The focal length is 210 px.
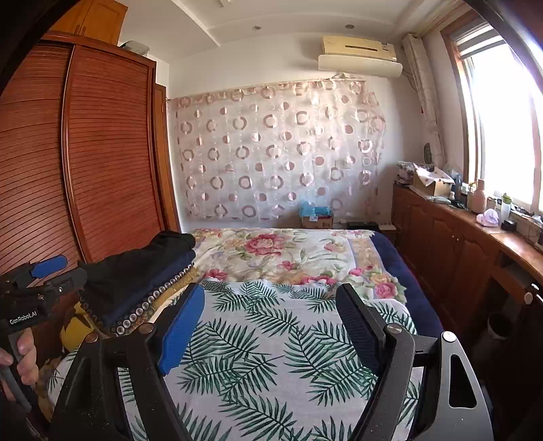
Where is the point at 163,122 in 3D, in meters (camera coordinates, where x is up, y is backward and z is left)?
(1.184, -1.857, 1.164)

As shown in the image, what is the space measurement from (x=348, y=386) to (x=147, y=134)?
1495 mm

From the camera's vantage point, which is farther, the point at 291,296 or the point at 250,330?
the point at 291,296

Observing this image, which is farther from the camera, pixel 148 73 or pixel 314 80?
pixel 314 80

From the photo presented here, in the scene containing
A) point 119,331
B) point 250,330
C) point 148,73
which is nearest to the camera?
point 119,331

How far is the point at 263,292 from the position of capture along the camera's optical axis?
2.674 ft

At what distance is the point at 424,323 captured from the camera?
22.17 inches

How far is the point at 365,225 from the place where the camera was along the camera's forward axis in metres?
1.931

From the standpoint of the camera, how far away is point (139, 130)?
39.14 inches

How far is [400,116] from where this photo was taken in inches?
63.11

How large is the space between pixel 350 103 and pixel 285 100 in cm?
62.2

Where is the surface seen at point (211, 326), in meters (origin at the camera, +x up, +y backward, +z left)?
(-0.185, -0.366, 0.113)

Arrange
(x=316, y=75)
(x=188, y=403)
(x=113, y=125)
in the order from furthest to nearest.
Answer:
(x=316, y=75), (x=113, y=125), (x=188, y=403)

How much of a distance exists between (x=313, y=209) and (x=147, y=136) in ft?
5.072

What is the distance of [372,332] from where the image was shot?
75mm

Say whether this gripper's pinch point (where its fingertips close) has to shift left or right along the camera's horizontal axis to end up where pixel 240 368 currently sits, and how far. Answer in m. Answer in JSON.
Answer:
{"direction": "left", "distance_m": 0.048}

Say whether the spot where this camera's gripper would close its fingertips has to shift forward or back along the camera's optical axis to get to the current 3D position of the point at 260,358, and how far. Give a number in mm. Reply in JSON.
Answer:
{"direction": "forward", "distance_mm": 167}

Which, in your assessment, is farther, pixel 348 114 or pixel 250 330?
pixel 348 114

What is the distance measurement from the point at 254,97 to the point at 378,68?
1285mm

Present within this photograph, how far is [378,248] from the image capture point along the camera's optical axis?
1.154m

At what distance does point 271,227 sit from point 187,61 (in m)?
2.184

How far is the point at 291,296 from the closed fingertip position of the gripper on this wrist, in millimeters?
714

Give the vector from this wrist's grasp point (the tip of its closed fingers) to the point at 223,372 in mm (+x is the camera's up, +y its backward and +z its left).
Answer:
(-185, -141, 75)

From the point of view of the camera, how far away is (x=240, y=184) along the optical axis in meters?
2.087

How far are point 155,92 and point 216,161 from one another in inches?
41.12

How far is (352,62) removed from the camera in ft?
4.473

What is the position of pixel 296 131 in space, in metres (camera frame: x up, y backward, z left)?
(0.948, -1.833, -0.247)
